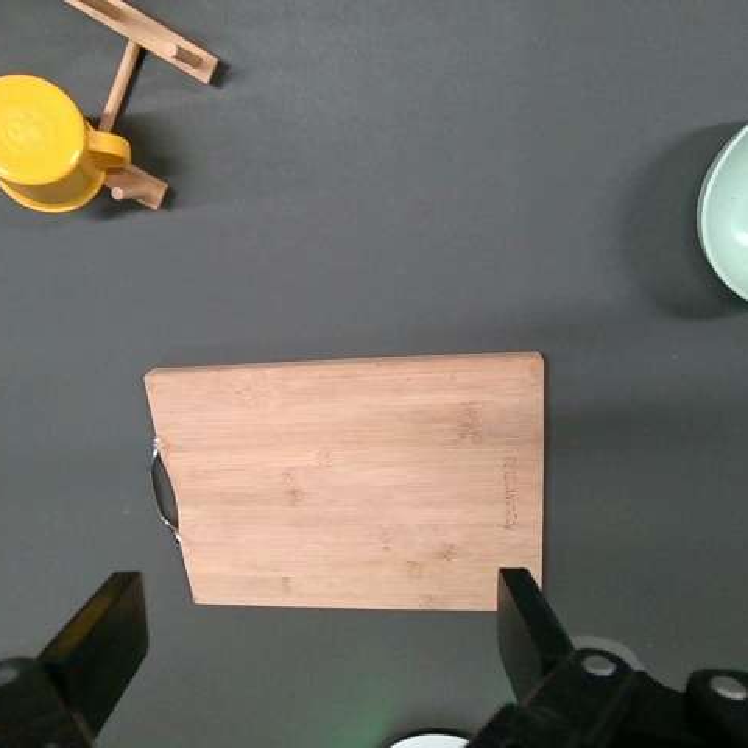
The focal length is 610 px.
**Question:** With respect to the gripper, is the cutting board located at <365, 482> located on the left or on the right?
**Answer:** right

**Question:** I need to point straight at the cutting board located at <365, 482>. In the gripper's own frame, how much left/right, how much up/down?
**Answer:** 13 mm to the right; 56 mm down

